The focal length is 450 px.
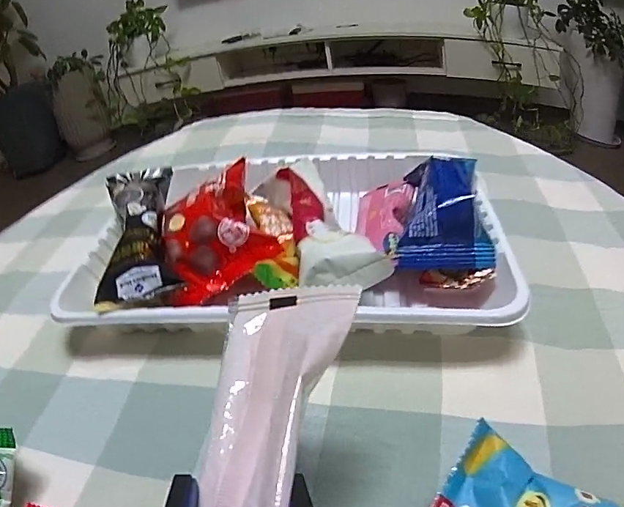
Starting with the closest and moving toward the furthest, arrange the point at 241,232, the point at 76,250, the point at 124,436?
the point at 124,436
the point at 241,232
the point at 76,250

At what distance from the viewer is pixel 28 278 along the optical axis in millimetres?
336

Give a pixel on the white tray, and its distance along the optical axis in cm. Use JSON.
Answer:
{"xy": [510, 305], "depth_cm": 19.6}

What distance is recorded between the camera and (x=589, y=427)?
174 mm

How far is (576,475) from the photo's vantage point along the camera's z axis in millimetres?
156

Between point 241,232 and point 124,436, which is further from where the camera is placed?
point 241,232

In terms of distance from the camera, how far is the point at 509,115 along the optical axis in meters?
1.791

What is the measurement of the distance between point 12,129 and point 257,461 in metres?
2.472

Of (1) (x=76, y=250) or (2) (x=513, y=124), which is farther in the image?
(2) (x=513, y=124)

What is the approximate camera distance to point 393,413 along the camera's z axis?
0.194 m

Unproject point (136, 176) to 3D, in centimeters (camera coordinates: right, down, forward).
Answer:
(-12.5, -6.2, 31.4)

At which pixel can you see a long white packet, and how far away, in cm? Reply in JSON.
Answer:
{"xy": [270, 422], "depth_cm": 10.8}

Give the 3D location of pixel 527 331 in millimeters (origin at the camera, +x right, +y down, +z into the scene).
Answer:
(121, 36, 229)

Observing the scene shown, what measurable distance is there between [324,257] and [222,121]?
1.278ft

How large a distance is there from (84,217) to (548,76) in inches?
75.70

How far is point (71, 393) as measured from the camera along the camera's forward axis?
222 millimetres

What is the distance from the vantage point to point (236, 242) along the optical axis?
24.5cm

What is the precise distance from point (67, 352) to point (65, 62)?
212.5 cm

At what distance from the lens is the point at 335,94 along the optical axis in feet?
6.546
